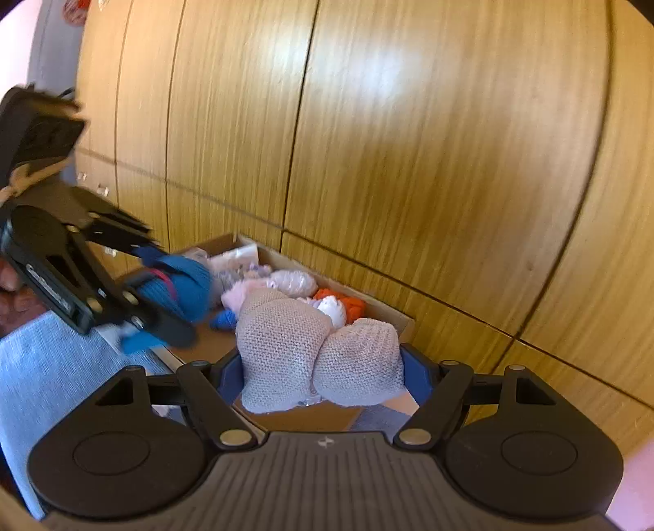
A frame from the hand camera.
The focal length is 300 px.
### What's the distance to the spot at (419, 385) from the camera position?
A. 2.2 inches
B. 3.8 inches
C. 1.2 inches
B.

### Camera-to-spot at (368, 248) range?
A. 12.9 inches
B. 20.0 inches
A.

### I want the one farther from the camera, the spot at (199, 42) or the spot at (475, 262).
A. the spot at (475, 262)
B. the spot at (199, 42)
B.

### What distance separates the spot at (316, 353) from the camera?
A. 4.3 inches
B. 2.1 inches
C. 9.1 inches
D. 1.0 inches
A.

